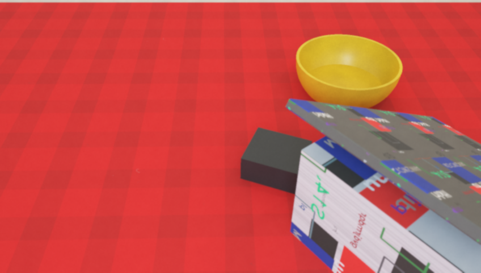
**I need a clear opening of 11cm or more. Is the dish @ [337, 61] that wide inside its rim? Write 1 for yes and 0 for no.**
0

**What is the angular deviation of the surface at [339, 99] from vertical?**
About 16°.

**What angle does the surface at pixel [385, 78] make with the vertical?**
About 29°.

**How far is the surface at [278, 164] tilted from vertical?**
About 90°.

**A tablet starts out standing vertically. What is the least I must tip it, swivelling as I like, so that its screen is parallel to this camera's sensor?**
About 41°.

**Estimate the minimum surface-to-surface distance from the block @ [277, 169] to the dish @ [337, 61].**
About 5cm.

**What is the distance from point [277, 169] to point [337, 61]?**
About 16cm.

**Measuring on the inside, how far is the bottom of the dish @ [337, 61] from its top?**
About 2cm.

